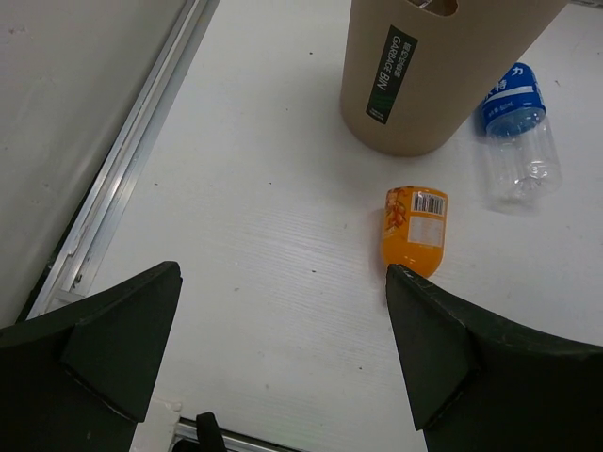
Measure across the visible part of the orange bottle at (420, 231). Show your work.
Physical size ≈ 5.8 cm
Edges: (384, 228), (444, 234)
Size in the image = sqrt((444 - 384)^2 + (234 - 228)^2) = 60 px
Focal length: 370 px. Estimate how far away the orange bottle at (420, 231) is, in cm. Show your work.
Distance from the camera = focal length * physical size / size in the image = 370 * 5.8 / 60 = 35.8 cm
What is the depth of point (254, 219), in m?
0.428
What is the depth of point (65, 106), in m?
0.420
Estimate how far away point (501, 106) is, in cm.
45.3
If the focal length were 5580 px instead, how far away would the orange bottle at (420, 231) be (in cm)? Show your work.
Distance from the camera = focal length * physical size / size in the image = 5580 * 5.8 / 60 = 539.4 cm
